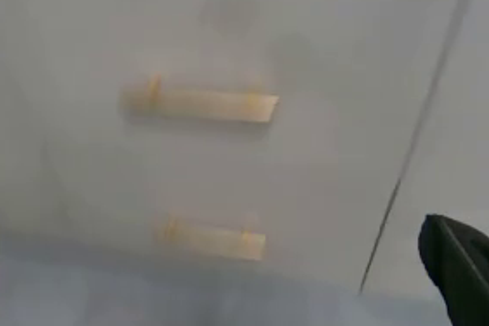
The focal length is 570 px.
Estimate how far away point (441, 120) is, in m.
0.494
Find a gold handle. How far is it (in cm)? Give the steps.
Position in the image: (149, 99)
Endpoints: (123, 92), (272, 107)
Span in pixels = √((272 - 123)² + (107 - 92)²) = 150 px
Physical span ≈ 14.3 cm
Depth = focal length · physical span / span in pixels = 570 · 14.3 / 150 = 54.3 cm
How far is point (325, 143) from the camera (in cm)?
54.4
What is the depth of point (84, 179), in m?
0.670
